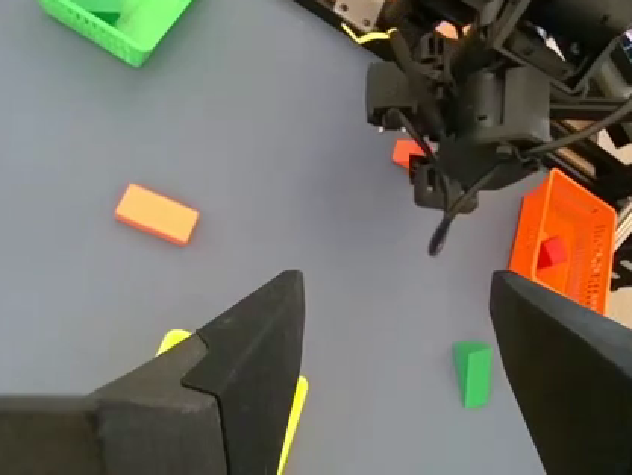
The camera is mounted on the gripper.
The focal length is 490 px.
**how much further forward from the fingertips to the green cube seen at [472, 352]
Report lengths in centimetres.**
Approx. 32.5 centimetres.

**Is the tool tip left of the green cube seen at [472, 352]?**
yep

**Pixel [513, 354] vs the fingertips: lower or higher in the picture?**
Lower.

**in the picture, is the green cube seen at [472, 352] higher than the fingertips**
Nope.

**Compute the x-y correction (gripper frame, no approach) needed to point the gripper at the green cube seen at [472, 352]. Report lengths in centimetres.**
Right: 11.1 centimetres and down: 25.7 centimetres.

